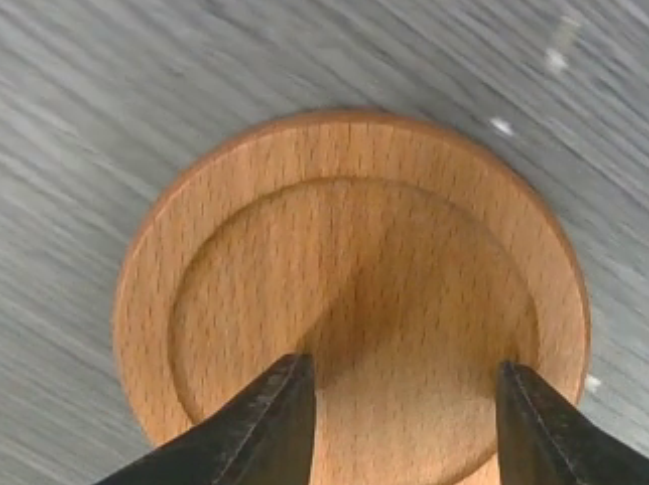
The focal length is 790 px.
[request] Is the pale orange coaster at (363, 240) inside 1 centimetre of the manipulator's finger tips? Yes or no?
[reply] no
